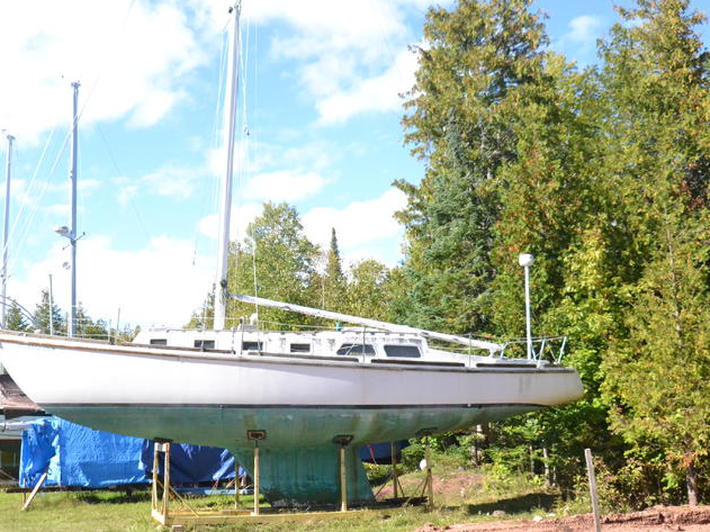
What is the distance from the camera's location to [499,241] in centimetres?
1677

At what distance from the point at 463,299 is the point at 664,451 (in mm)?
6253

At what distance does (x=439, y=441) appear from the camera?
17728 millimetres

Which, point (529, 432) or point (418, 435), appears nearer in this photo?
point (418, 435)

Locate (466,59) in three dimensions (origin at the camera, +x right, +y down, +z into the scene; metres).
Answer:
(3.21, -5.98, 19.95)

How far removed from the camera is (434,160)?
20.3 metres

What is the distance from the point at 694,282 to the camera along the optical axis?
1102 cm

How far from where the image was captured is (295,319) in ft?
79.3

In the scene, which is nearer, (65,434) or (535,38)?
(65,434)

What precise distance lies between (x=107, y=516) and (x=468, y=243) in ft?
34.6

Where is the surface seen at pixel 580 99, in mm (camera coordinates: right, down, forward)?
(6524, -4835, 20195)

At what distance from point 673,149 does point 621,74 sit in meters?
3.35

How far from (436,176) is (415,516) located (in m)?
11.3

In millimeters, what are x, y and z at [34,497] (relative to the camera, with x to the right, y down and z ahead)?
(-6167, 4459, 12842)

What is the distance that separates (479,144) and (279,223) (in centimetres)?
1330

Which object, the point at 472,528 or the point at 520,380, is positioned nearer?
the point at 472,528

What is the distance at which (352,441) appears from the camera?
10.3 metres

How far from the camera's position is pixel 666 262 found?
11.3 meters

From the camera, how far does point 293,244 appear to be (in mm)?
30464

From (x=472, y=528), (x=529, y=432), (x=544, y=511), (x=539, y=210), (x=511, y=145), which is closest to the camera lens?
(x=472, y=528)

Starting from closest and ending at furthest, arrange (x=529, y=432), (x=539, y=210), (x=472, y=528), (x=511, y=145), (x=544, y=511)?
(x=472, y=528) → (x=544, y=511) → (x=529, y=432) → (x=539, y=210) → (x=511, y=145)

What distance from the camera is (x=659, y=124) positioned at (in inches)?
667

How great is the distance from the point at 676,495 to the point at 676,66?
11308 millimetres
